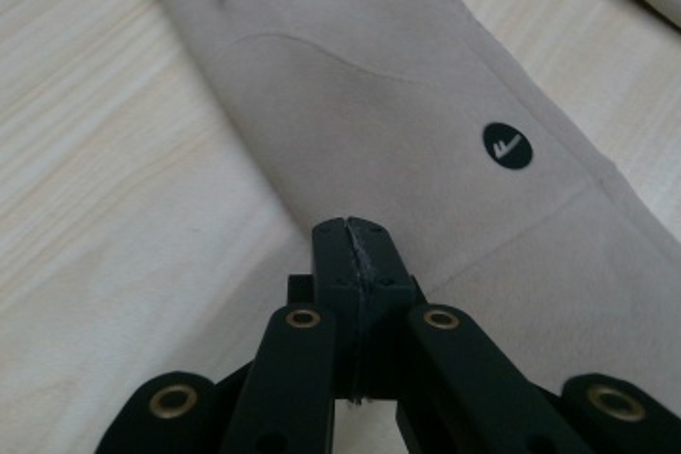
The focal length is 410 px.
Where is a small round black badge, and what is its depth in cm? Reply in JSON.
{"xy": [509, 148], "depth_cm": 11.1}
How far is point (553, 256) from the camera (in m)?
0.10
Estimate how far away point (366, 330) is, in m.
0.08
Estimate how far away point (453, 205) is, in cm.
10.4
